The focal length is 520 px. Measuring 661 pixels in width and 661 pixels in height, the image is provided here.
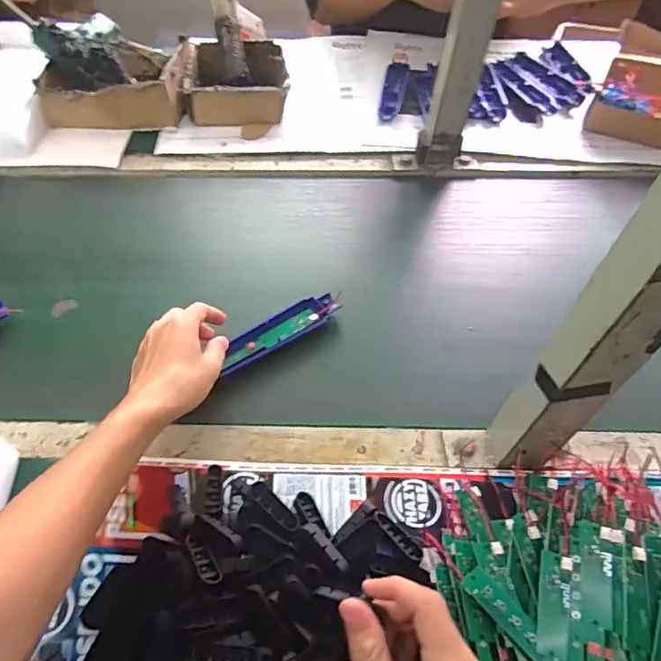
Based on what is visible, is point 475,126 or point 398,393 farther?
point 475,126

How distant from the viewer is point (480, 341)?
23.20 inches

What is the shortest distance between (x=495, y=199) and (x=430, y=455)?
0.42 m

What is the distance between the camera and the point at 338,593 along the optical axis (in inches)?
13.23

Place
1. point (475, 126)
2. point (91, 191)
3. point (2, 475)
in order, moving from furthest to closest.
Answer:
1. point (475, 126)
2. point (91, 191)
3. point (2, 475)

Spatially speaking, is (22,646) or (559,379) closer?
(22,646)

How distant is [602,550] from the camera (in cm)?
39.7

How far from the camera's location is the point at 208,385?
1.456 feet

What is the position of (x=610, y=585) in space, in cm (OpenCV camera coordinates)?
(19.2, 17.9, 38.7)

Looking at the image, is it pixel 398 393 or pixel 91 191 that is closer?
pixel 398 393

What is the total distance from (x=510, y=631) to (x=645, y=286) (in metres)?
0.25

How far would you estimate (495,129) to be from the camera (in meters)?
0.87

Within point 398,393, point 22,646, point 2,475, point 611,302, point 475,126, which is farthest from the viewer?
point 475,126

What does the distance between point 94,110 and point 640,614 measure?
0.84 m

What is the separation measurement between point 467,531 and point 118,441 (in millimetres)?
285

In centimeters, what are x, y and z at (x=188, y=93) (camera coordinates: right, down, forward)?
(-21.7, -35.6, 77.6)

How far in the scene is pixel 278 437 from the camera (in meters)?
0.49

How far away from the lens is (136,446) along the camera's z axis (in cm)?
36.6

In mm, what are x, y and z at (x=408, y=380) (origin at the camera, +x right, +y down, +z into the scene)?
(78, 53, 559)

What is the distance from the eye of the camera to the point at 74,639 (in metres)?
0.36

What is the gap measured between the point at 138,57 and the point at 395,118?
44.1 centimetres

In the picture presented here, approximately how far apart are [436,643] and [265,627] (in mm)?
125

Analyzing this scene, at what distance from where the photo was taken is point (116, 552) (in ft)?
1.30
